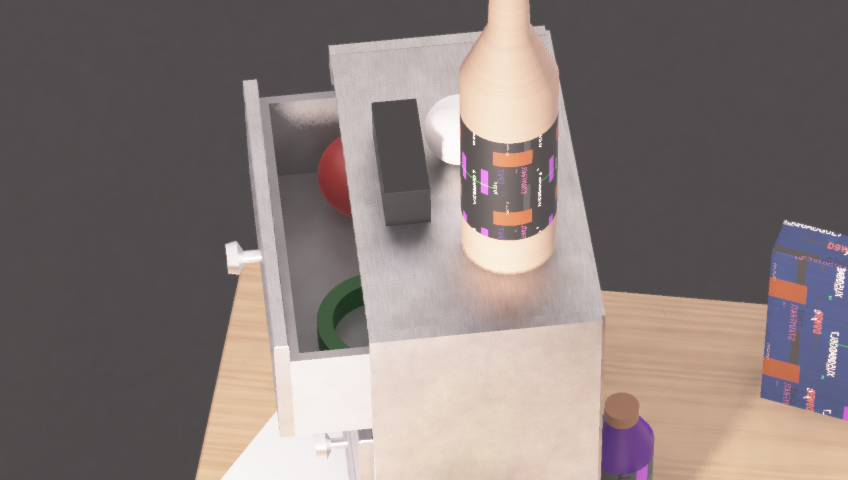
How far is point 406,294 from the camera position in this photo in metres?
2.905

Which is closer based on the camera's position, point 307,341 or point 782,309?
point 307,341

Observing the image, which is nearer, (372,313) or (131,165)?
(372,313)

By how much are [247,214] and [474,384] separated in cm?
154.2

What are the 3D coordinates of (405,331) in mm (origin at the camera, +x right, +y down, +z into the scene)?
(-14, 71, 2879)

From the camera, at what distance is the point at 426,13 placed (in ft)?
15.296

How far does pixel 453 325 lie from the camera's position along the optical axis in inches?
113.46

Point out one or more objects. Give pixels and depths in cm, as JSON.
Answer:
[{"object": "bottle", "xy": [625, 440], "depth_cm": 315.4}]

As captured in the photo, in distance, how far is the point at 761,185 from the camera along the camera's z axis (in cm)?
445.4

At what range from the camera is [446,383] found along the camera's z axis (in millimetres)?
2917

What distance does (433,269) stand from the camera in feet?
9.587

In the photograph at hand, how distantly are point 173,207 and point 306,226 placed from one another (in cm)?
133.9

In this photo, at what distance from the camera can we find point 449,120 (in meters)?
2.959

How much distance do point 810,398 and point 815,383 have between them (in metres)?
0.022

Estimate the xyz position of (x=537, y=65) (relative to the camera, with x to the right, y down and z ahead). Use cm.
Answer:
(8.5, -13.1, 277.4)

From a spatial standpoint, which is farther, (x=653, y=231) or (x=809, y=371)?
(x=653, y=231)

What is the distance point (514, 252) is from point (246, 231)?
154.6cm

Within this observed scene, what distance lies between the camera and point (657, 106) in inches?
178.99
